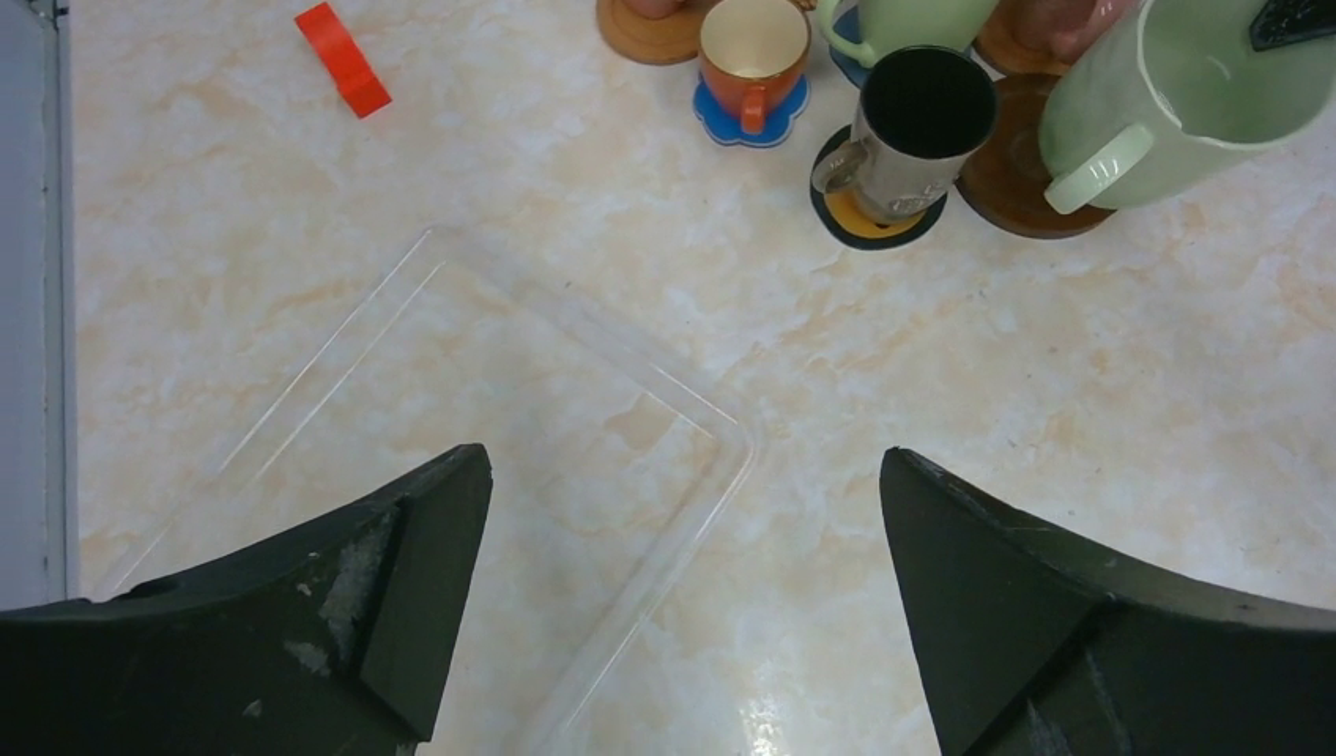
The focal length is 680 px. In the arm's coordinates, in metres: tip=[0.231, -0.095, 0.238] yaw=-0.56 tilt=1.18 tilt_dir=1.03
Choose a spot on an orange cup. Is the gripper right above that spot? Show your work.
Orange cup: pixel (753, 30)
Going straight down, the gripper lands at: (701, 545)
Gap right in the picture ≈ 0.034 m
Gap up in the picture ≈ 0.277 m
Picture right, in the arm's axes = (cos(yaw), sin(yaw)) = (cos(-0.56), sin(-0.56)) = (0.847, -0.531)
Picture up, in the arm's axes = (-sin(yaw), cos(yaw)) = (0.531, 0.847)
Move = gap right × picture right + gap up × picture up = 0.034 × (0.847, -0.531) + 0.277 × (0.531, 0.847) = (0.176, 0.217) m
Target = tip + move = (0.231, -0.095) + (0.176, 0.217) = (0.407, 0.122) m
Distance to move = √(0.176² + 0.217²) = 0.279 m
Lined up (within 0.02 m)? 0.279 ≥ 0.02, so no
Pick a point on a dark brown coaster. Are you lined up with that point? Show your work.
Dark brown coaster: pixel (1004, 181)
Going straight down, the gripper lands at: (701, 545)
Gap right in the picture ≈ 0.183 m
Gap up in the picture ≈ 0.209 m
Picture right, in the arm's axes = (cos(yaw), sin(yaw)) = (cos(-0.56), sin(-0.56)) = (0.847, -0.531)
Picture up, in the arm's axes = (-sin(yaw), cos(yaw)) = (0.531, 0.847)
Move = gap right × picture right + gap up × picture up = 0.183 × (0.847, -0.531) + 0.209 × (0.531, 0.847) = (0.266, 0.080) m
Target = tip + move = (0.231, -0.095) + (0.266, 0.080) = (0.497, -0.015) m
Distance to move = √(0.266² + 0.080²) = 0.278 m
Lined up (within 0.02 m)? 0.278 ≥ 0.02, so no
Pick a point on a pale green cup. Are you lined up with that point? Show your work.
Pale green cup: pixel (1226, 109)
Going straight down, the gripper lands at: (701, 545)
Gap right in the picture ≈ 0.255 m
Gap up in the picture ≈ 0.194 m
Picture right, in the arm's axes = (cos(yaw), sin(yaw)) = (cos(-0.56), sin(-0.56)) = (0.847, -0.531)
Picture up, in the arm's axes = (-sin(yaw), cos(yaw)) = (0.531, 0.847)
Move = gap right × picture right + gap up × picture up = 0.255 × (0.847, -0.531) + 0.194 × (0.531, 0.847) = (0.319, 0.029) m
Target = tip + move = (0.231, -0.095) + (0.319, 0.029) = (0.550, -0.066) m
Distance to move = √(0.319² + 0.029²) = 0.320 m
Lined up (within 0.02 m)? 0.320 ≥ 0.02, so no
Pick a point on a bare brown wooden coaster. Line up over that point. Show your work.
Bare brown wooden coaster: pixel (660, 43)
Going straight down, the gripper lands at: (701, 545)
Gap right in the picture ≈ -0.024 m
Gap up in the picture ≈ 0.320 m
Picture right, in the arm's axes = (cos(yaw), sin(yaw)) = (cos(-0.56), sin(-0.56)) = (0.847, -0.531)
Picture up, in the arm's axes = (-sin(yaw), cos(yaw)) = (0.531, 0.847)
Move = gap right × picture right + gap up × picture up = -0.024 × (0.847, -0.531) + 0.320 × (0.531, 0.847) = (0.150, 0.284) m
Target = tip + move = (0.231, -0.095) + (0.150, 0.284) = (0.381, 0.189) m
Distance to move = √(0.150² + 0.284²) = 0.321 m
Lined up before moving (within 0.02 m)? 0.321 ≥ 0.02, so no
